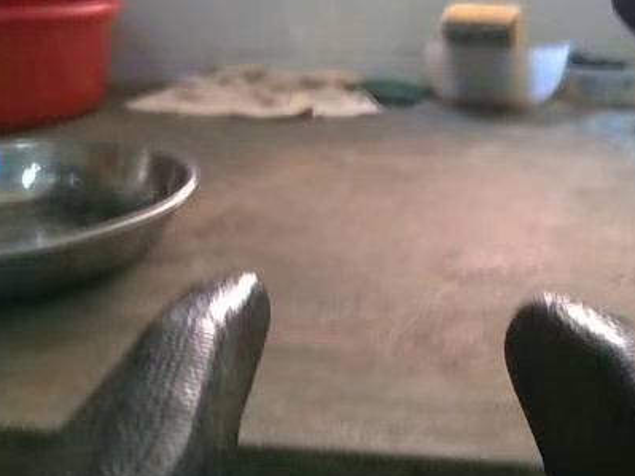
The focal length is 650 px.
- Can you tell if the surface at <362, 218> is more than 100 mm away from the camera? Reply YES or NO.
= YES
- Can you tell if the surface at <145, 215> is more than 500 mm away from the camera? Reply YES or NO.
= NO
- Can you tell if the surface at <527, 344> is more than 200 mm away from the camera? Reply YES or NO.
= NO
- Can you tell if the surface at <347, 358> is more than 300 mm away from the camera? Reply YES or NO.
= NO
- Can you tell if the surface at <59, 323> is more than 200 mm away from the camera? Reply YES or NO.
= YES
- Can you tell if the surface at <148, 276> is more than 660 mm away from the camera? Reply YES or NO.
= NO
